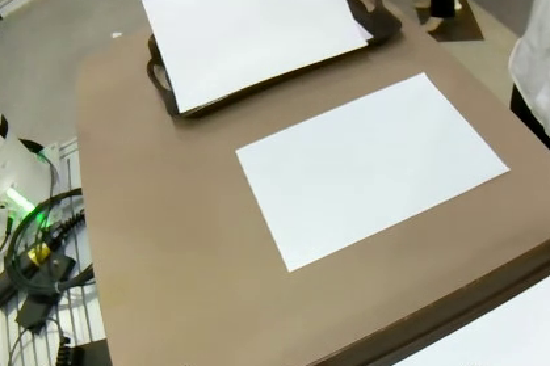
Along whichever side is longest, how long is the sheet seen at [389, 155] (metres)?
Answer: Roughly 0.295 m.
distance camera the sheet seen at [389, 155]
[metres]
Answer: Roughly 0.592 m.
